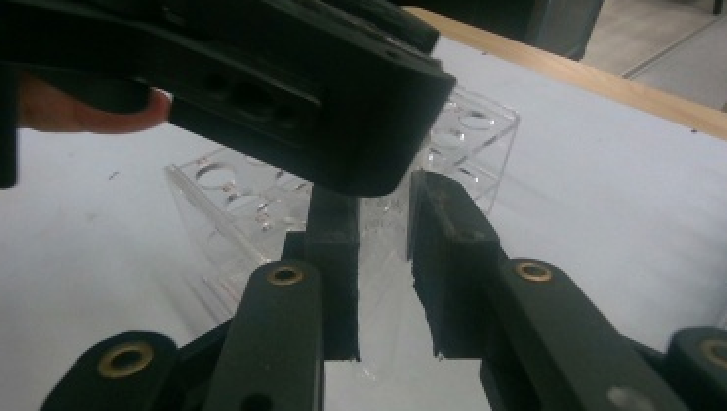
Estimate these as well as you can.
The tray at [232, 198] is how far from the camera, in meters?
0.171 meters

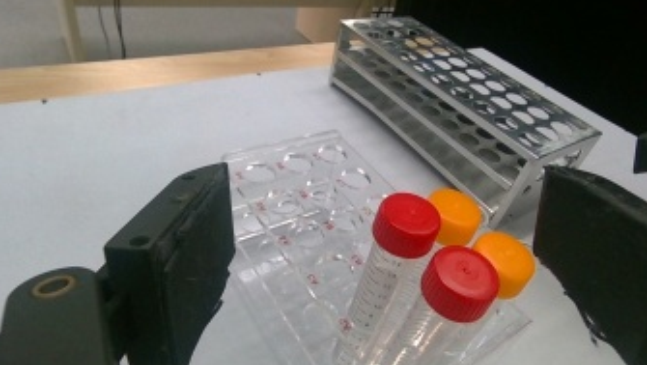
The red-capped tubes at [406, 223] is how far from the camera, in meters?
0.130 meters

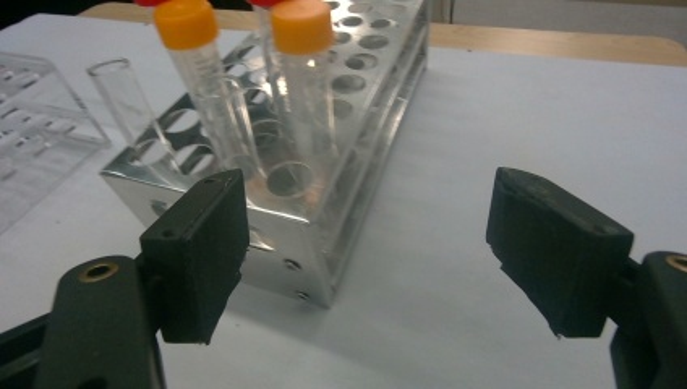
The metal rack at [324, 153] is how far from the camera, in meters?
0.149 meters

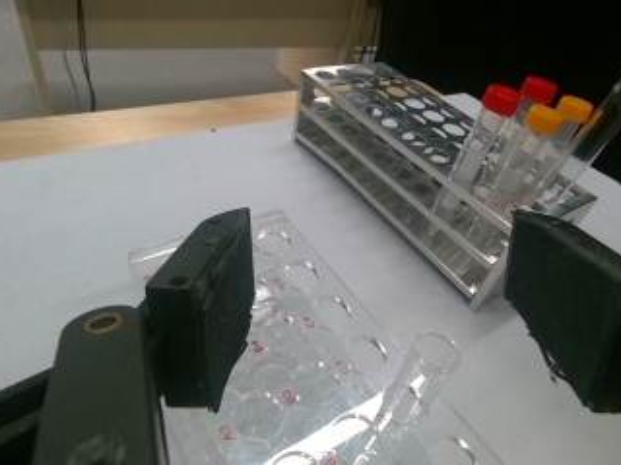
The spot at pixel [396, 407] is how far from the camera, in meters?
0.147 meters

